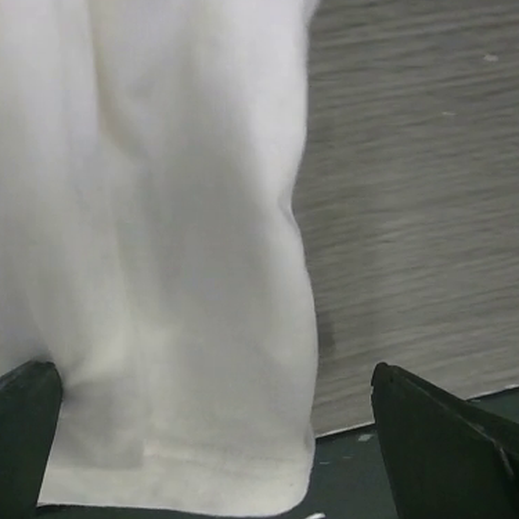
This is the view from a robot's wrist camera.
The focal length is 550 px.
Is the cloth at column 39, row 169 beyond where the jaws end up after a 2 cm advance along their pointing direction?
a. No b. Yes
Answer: b. Yes
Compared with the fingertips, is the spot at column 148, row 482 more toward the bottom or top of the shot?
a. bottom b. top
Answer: a. bottom
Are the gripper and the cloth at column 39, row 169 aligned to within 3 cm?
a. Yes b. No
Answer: b. No
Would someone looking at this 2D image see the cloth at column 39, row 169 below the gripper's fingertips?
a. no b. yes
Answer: a. no
